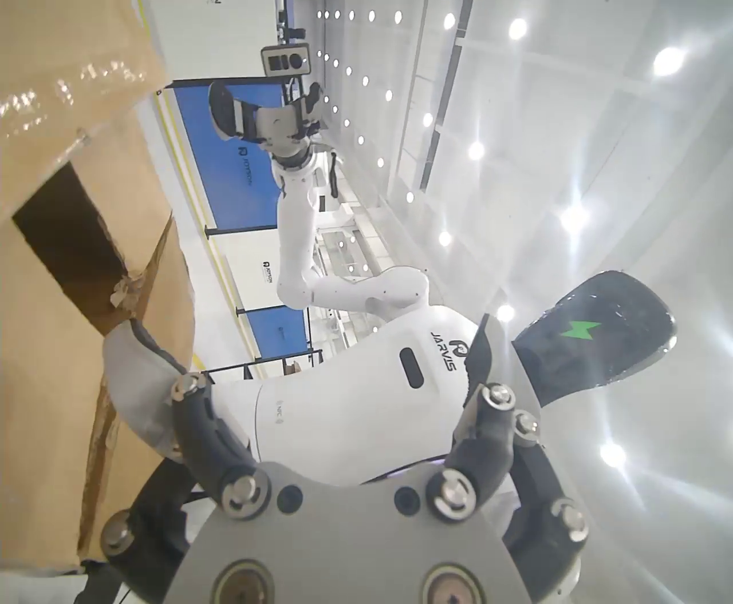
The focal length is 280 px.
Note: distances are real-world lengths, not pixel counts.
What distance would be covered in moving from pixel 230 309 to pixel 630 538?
657.4 centimetres

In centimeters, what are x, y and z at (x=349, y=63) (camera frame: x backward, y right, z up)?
(-596.0, -3.2, 552.4)

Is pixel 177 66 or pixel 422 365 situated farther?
pixel 177 66

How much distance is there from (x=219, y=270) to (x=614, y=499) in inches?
255.89

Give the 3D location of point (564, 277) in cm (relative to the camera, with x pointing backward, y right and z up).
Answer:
(-409.5, 328.7, 45.1)

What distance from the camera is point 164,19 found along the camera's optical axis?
1789mm

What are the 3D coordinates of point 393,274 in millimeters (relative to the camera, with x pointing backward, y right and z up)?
(-616, 97, 72)

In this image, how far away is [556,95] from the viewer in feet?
11.079

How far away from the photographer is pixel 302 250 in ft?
1.968

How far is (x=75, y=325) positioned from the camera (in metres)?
0.143

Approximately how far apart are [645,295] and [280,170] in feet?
2.005

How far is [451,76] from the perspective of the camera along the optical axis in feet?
14.450

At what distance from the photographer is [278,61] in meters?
0.360

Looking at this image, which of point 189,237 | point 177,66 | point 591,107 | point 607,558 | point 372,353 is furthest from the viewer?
point 607,558

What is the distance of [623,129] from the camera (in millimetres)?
2963

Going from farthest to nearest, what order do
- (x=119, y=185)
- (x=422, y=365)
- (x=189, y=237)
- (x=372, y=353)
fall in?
1. (x=189, y=237)
2. (x=372, y=353)
3. (x=422, y=365)
4. (x=119, y=185)

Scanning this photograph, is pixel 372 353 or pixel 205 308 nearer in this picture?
pixel 372 353

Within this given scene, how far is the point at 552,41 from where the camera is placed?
3.178 m

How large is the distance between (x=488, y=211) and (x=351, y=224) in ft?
10.917

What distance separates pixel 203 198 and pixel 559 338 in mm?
3363

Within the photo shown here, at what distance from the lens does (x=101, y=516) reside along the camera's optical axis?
0.390ft

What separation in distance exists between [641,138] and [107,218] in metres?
4.855

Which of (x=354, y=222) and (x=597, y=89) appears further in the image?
(x=354, y=222)
